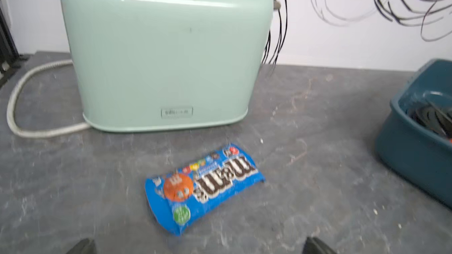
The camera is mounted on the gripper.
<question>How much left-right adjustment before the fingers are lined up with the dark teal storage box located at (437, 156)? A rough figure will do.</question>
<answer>Right by 0.26 meters.</answer>
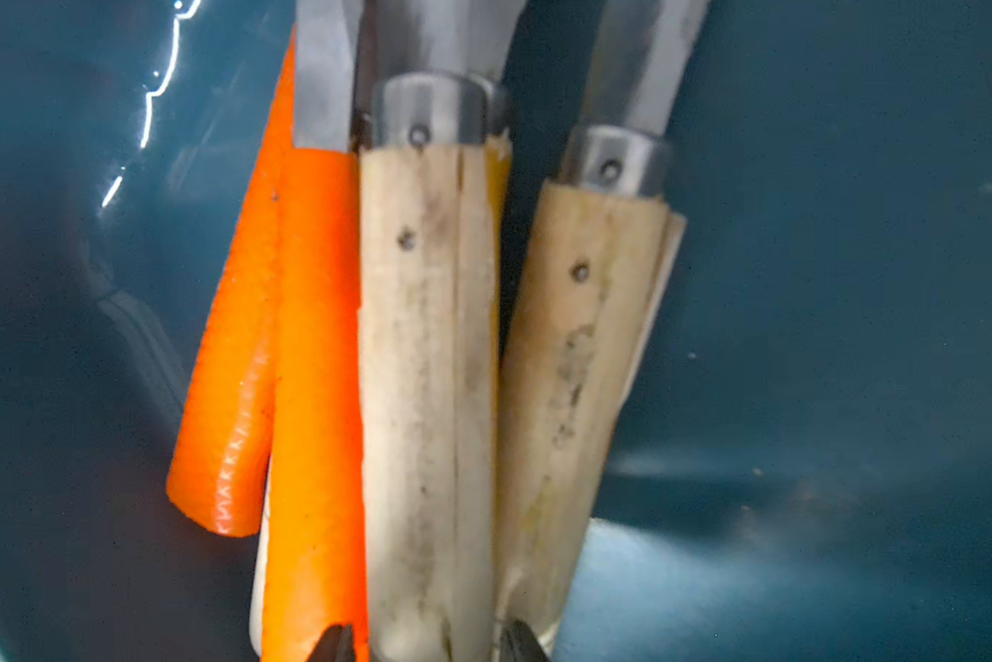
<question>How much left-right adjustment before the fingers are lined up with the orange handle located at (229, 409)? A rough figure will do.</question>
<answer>Left by 0.05 meters.</answer>
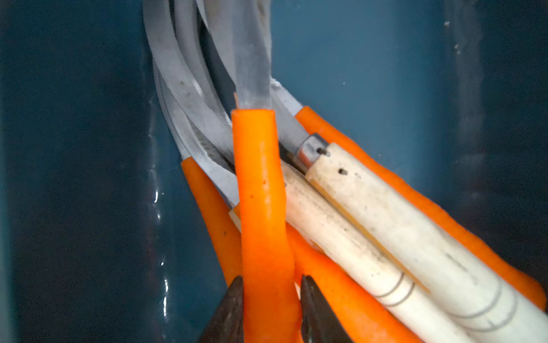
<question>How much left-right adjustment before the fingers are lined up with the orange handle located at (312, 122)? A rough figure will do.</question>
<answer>Right by 0.02 meters.</answer>
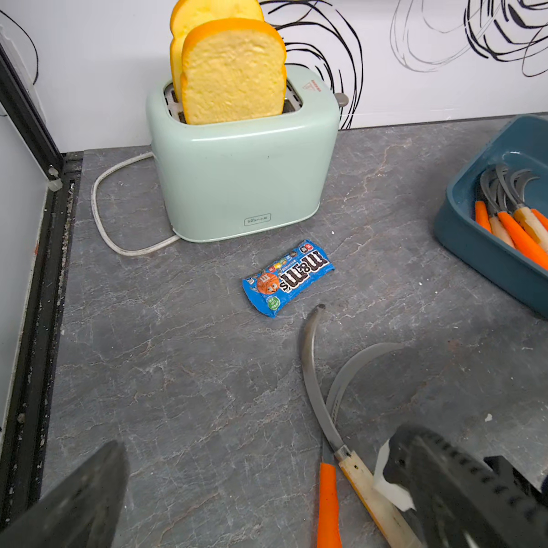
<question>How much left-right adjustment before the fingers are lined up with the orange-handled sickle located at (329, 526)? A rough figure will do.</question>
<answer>Right by 0.06 meters.</answer>
